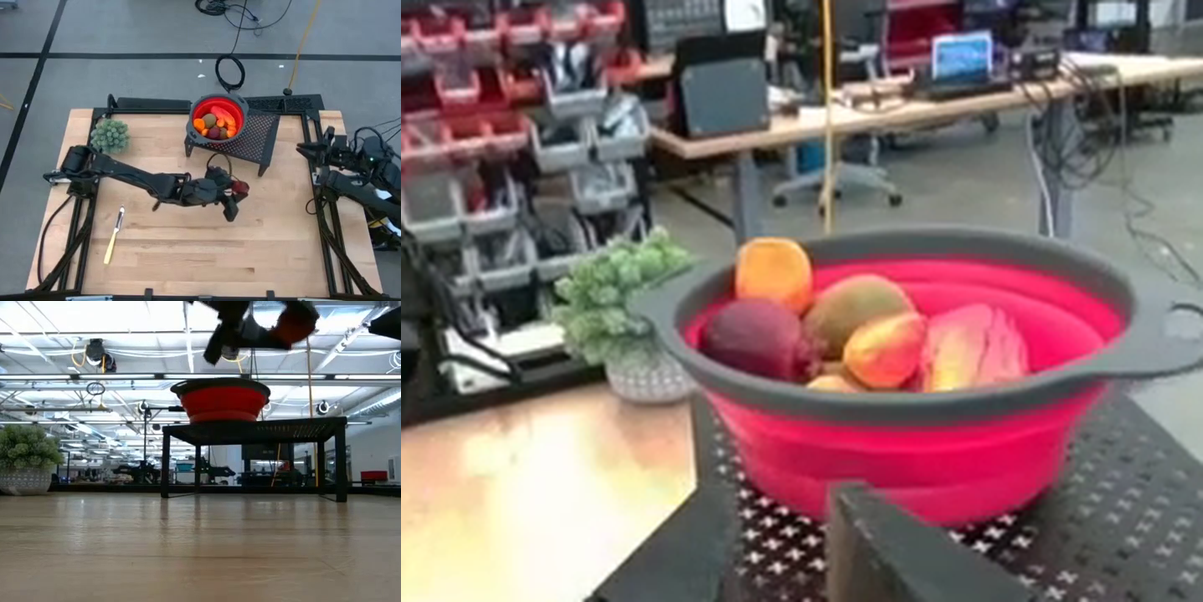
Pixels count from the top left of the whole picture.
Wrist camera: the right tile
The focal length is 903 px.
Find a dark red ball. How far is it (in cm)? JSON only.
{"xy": [752, 338], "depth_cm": 36.7}
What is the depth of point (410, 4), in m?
2.191
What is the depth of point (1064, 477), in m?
0.386
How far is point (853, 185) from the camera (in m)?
4.668
